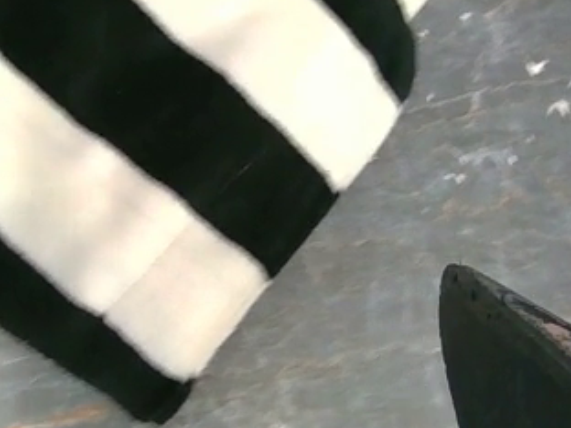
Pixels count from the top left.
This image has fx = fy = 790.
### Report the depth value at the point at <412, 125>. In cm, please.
39.5 centimetres

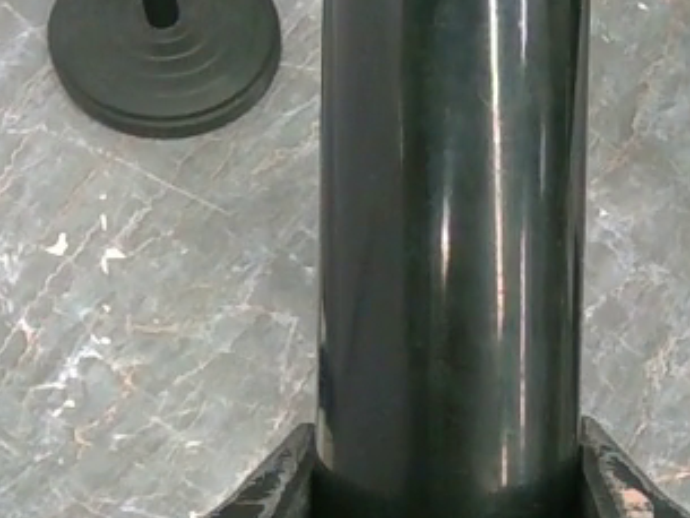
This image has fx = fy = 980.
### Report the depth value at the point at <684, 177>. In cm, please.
49.1 centimetres

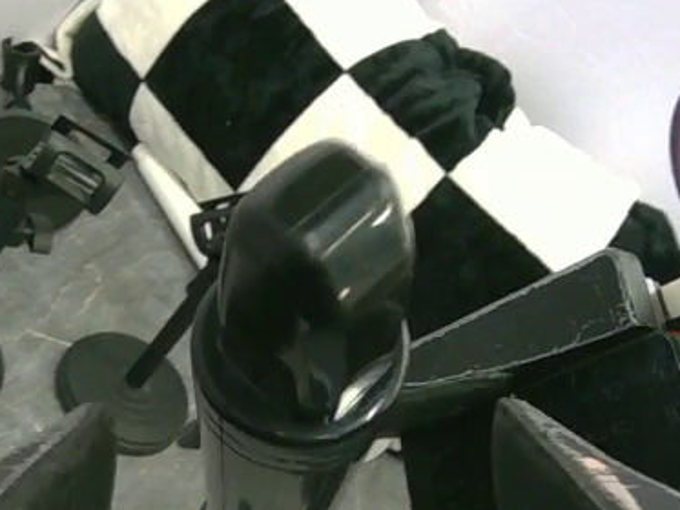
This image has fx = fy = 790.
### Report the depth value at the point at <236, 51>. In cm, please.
75.6 centimetres

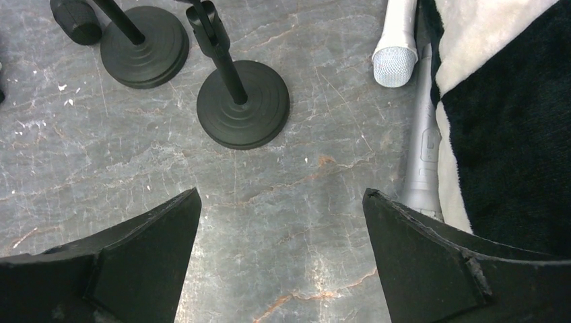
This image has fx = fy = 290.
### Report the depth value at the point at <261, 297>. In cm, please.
31.6 centimetres

